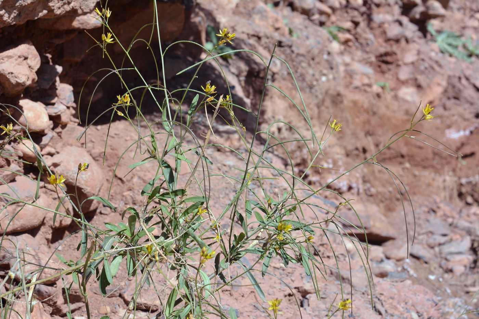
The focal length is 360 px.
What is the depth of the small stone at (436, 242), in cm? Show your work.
Edges: (426, 244), (449, 236)
Real span ~ 30.8 cm
Apparent span = sqrt((449 - 426)**2 + (244 - 236)**2) = 24 px
Depth = focal length * real span / apparent span = 360 * 30.8 / 24 = 462.0 cm
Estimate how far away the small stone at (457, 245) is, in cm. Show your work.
Edges: (440, 252), (471, 242)
Real span ~ 39.7 cm
Apparent span = sqrt((471 - 440)**2 + (252 - 242)**2) = 33 px
Depth = focal length * real span / apparent span = 360 * 39.7 / 33 = 433.1 cm
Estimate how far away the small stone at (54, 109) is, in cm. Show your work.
Edges: (47, 113), (66, 106)
Real span ~ 12.5 cm
Apparent span = sqrt((66 - 47)**2 + (113 - 106)**2) = 20 px
Depth = focal length * real span / apparent span = 360 * 12.5 / 20 = 225.0 cm
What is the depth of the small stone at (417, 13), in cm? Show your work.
Edges: (409, 12), (425, 12)
Real span ~ 29.5 cm
Apparent span = 425 - 409 = 16 px
Depth = focal length * real span / apparent span = 360 * 29.5 / 16 = 663.8 cm
